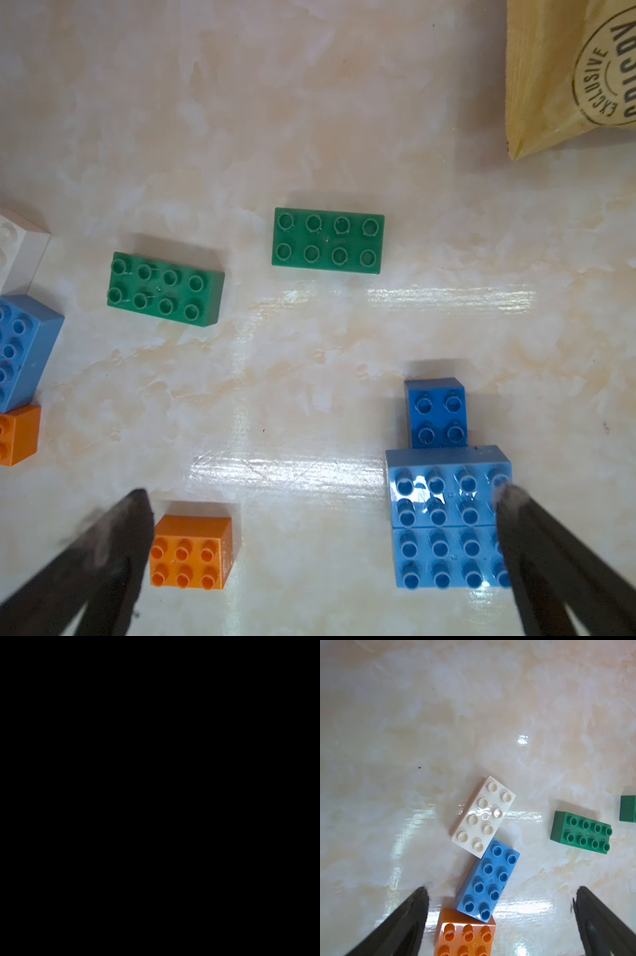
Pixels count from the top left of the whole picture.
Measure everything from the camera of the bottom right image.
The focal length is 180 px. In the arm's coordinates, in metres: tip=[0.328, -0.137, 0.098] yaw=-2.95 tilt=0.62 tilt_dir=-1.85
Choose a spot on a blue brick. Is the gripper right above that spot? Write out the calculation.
Blue brick: pixel (489, 881)
Spot straight below the gripper: (481, 861)
Gap right in the image: about 0.007 m
Gap up in the image: about -0.018 m
Image right, in the arm's axes = (cos(yaw), sin(yaw)) = (cos(-2.95), sin(-2.95)) = (-0.982, -0.190)
Image up, in the arm's axes = (-sin(yaw), cos(yaw)) = (0.190, -0.982)
Move = gap right * image right + gap up * image up = 0.007 * (-0.982, -0.190) + (-0.018) * (0.190, -0.982) = (-0.010, 0.016) m
Goal = tip + move = (0.328, -0.137) + (-0.010, 0.016) = (0.318, -0.121) m
Distance to move = sqrt((-0.010)^2 + 0.016^2) = 0.019 m
Lined up (within 0.02 m)? 0.019 < 0.02, so yes
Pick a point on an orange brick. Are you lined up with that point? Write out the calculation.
Orange brick: pixel (466, 934)
Spot straight below the gripper: (481, 861)
Gap right in the image: about -0.013 m
Gap up in the image: about -0.055 m
Image right, in the arm's axes = (cos(yaw), sin(yaw)) = (cos(-2.95), sin(-2.95)) = (-0.982, -0.190)
Image up, in the arm's axes = (-sin(yaw), cos(yaw)) = (0.190, -0.982)
Move = gap right * image right + gap up * image up = -0.013 * (-0.982, -0.190) + (-0.055) * (0.190, -0.982) = (0.002, 0.056) m
Goal = tip + move = (0.328, -0.137) + (0.002, 0.056) = (0.330, -0.081) m
Distance to move = sqrt(0.002^2 + 0.056^2) = 0.056 m
Lined up (within 0.02 m)? 0.056 >= 0.02, so no
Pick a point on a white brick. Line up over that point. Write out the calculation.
White brick: pixel (484, 816)
Spot straight below the gripper: (481, 861)
Gap right in the image: about 0.002 m
Gap up in the image: about 0.037 m
Image right, in the arm's axes = (cos(yaw), sin(yaw)) = (cos(-2.95), sin(-2.95)) = (-0.982, -0.190)
Image up, in the arm's axes = (-sin(yaw), cos(yaw)) = (0.190, -0.982)
Move = gap right * image right + gap up * image up = 0.002 * (-0.982, -0.190) + 0.037 * (0.190, -0.982) = (0.005, -0.037) m
Goal = tip + move = (0.328, -0.137) + (0.005, -0.037) = (0.333, -0.174) m
Distance to move = sqrt(0.005^2 + (-0.037)^2) = 0.037 m
Lined up before the move (within 0.02 m)? 0.037 >= 0.02, so no
